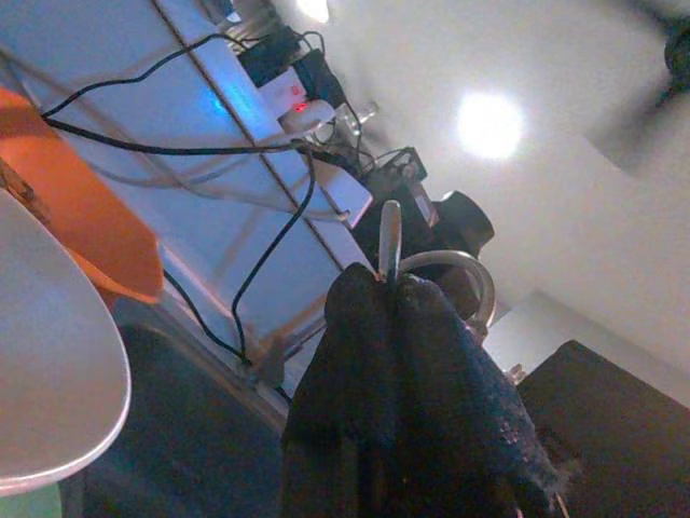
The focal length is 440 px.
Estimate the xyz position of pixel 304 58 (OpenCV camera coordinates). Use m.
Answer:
(-0.053, -0.251, 0.530)

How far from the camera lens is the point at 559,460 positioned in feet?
2.042

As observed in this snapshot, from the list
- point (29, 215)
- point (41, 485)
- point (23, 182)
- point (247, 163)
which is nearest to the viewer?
point (41, 485)

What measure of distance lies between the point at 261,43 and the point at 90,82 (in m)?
0.195

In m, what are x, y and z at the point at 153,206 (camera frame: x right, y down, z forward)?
(-0.221, -0.064, 0.492)

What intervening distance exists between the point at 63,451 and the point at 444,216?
2.581ft

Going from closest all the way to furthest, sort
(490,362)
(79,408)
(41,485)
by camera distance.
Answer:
(490,362), (41,485), (79,408)

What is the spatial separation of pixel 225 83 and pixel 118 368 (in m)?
0.358

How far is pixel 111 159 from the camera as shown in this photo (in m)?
0.448

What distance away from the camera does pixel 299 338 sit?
59.1 cm

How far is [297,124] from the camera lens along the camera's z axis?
0.515 m

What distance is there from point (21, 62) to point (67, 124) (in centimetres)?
6.0

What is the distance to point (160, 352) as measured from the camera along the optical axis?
463 mm

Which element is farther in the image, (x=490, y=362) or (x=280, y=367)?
(x=280, y=367)

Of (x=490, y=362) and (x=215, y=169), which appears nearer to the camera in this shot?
(x=490, y=362)

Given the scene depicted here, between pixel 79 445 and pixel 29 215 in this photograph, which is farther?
pixel 29 215

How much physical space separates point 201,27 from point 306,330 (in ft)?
1.225

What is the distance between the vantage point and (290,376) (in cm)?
68.9

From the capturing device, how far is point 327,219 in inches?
21.62

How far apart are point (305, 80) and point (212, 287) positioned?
0.939 ft

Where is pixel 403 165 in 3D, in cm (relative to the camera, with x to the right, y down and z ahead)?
(11.0, -18.9, 84.8)

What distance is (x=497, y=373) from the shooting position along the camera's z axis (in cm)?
6.8

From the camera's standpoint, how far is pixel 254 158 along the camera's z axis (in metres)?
0.510
